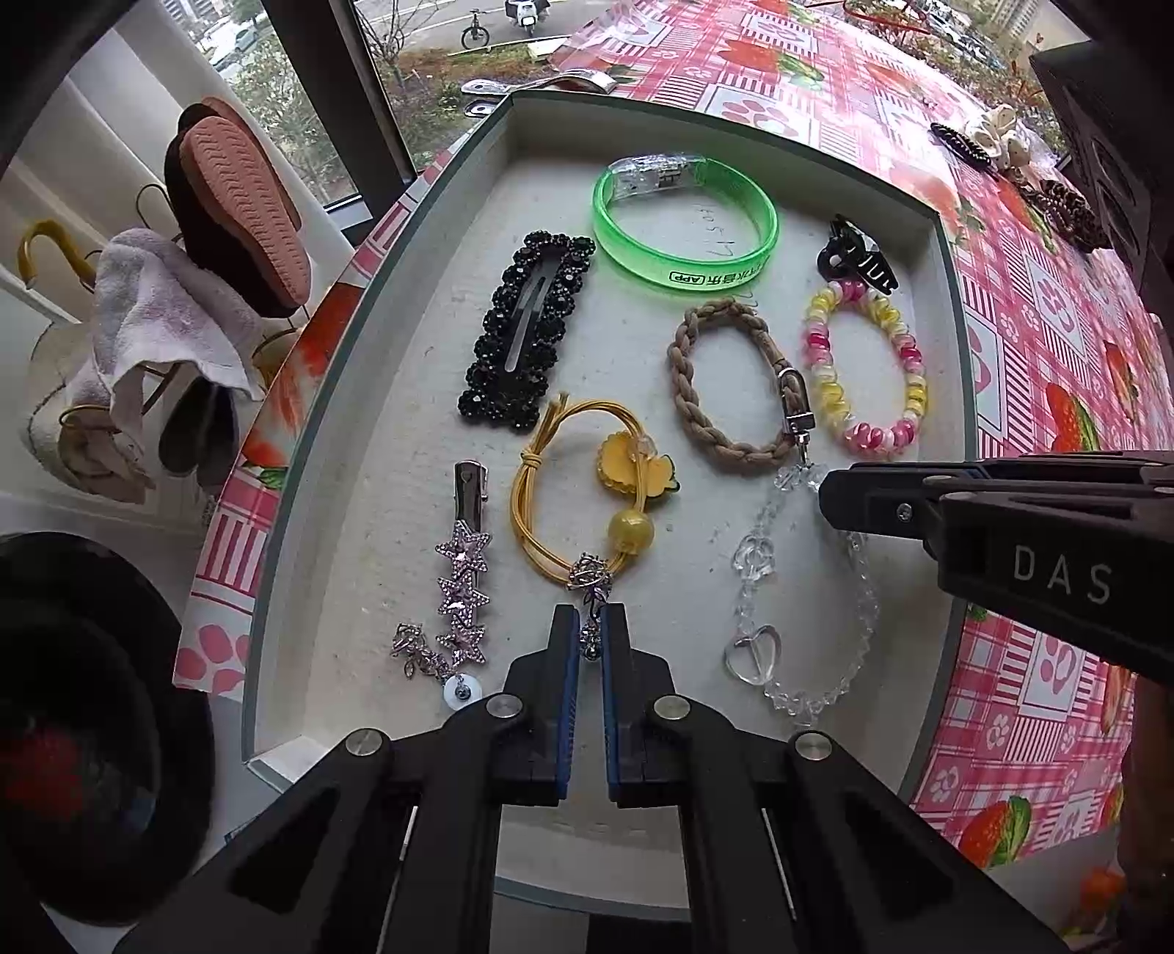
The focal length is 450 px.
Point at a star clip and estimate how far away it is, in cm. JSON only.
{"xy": [462, 597], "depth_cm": 13.2}
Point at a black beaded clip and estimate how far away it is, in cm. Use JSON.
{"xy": [536, 293], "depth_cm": 14.9}
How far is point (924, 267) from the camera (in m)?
0.15
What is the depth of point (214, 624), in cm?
11.9
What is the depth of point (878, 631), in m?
0.14
